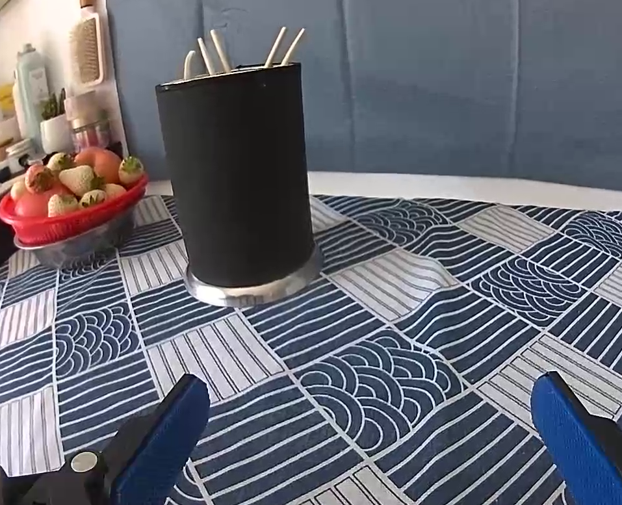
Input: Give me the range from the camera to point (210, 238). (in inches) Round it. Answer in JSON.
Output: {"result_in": 11}
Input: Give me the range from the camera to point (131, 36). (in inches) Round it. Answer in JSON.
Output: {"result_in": 20}
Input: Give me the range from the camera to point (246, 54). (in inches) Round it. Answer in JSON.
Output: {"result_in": 19}
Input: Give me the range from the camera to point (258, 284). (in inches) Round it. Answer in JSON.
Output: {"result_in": 11}
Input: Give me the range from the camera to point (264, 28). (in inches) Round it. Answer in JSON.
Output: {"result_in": 18}
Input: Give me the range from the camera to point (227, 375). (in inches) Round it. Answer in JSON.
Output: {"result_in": 9}
